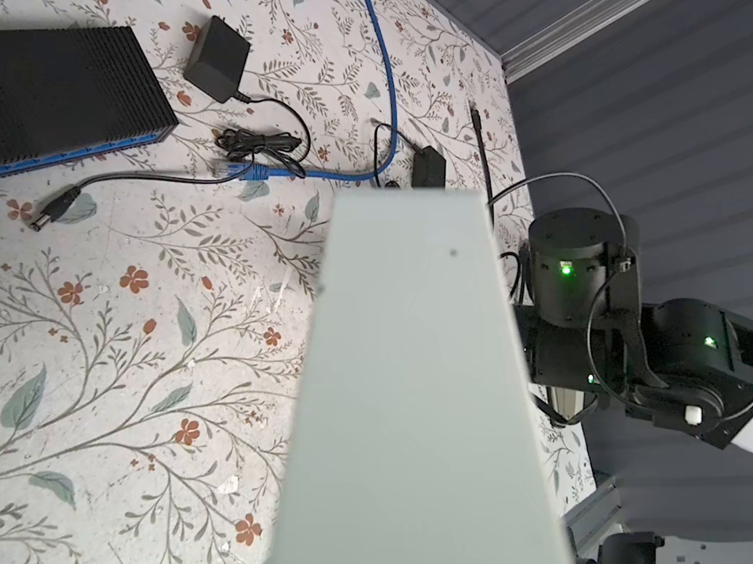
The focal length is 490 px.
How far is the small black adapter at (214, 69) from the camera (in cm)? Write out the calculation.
Physical size ≈ 5.4 cm
Edges: (201, 89), (240, 34)
Size in the image = √((240 - 201)² + (89 - 34)²) = 67 px
Distance = focal length · physical size / size in the image = 490 · 5.4 / 67 = 39.5 cm
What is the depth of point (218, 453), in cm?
32.1
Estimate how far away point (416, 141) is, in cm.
61.3
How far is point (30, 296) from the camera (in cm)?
26.5
